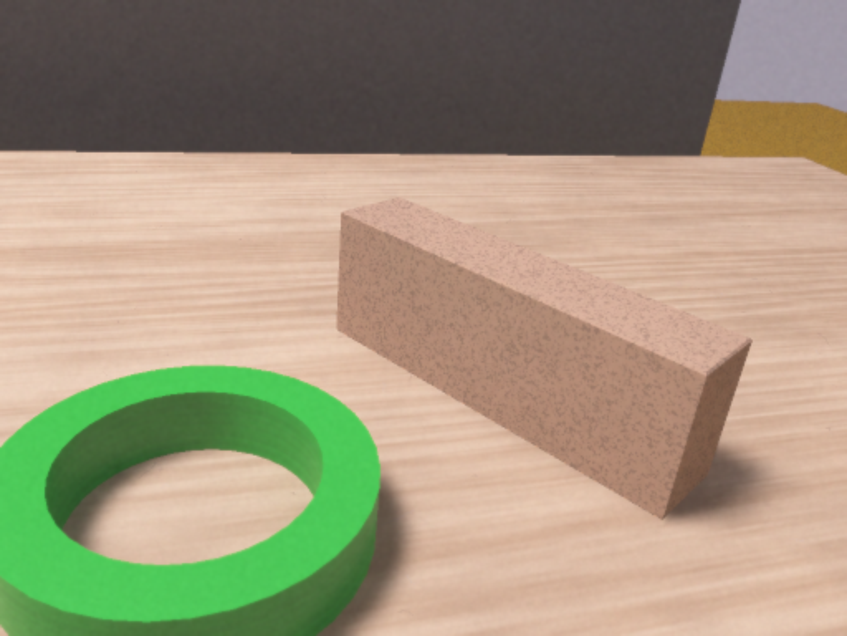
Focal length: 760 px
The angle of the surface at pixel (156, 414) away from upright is 0°.
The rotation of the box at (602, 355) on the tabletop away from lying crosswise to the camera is 43°.
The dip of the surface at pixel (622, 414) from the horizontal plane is 90°.
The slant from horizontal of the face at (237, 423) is 90°.
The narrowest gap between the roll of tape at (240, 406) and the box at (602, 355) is 6.0 cm.
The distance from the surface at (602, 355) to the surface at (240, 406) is 12.1 cm.
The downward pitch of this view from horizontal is 28°.
